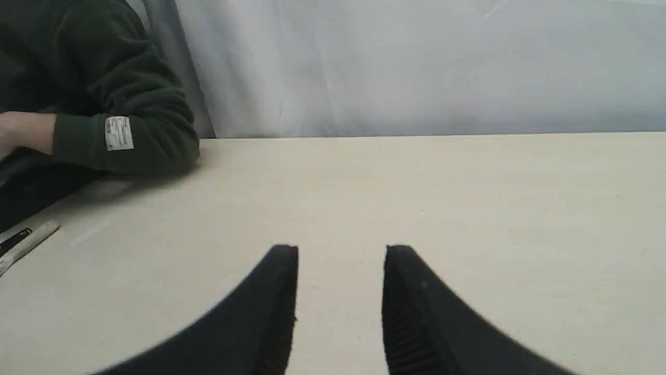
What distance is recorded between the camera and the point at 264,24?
0.818 m

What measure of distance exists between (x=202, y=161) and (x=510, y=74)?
0.546 meters

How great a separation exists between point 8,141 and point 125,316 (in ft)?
1.174

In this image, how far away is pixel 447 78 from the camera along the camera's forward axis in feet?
2.339

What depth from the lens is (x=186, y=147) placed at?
2.489ft

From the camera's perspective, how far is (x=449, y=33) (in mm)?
679

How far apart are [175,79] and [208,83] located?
177mm

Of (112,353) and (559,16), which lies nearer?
(112,353)

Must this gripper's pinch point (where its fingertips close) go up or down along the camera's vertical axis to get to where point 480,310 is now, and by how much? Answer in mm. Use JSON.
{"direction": "down", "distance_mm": 83}

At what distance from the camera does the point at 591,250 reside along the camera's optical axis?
1.369ft

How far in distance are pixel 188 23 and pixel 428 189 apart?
0.596 m

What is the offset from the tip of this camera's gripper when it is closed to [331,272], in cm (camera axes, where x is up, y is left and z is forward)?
(-7.0, 0.5, 34.7)

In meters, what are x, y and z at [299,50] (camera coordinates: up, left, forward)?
(0.218, 0.059, 0.810)

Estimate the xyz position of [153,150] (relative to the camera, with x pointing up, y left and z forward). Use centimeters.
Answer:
(3.9, 27.6, 71.7)

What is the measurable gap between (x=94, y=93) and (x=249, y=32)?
27.9 cm

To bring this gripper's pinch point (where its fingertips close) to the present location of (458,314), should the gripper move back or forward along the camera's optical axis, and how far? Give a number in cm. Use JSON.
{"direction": "back", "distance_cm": 3.9}

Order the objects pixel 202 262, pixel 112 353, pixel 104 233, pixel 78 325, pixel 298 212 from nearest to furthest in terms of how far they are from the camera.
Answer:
pixel 112 353, pixel 78 325, pixel 202 262, pixel 298 212, pixel 104 233

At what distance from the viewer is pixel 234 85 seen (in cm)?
92.0

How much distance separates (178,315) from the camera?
0.458 m

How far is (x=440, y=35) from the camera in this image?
0.685 metres

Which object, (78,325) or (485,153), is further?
(485,153)

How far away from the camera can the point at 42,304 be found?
21.02 inches

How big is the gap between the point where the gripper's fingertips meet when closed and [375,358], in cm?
26.5

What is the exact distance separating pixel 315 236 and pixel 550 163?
303 mm

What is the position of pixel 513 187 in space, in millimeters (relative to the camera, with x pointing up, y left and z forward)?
(-13, -209, 544)

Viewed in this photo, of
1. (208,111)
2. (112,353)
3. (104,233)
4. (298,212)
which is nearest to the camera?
(112,353)
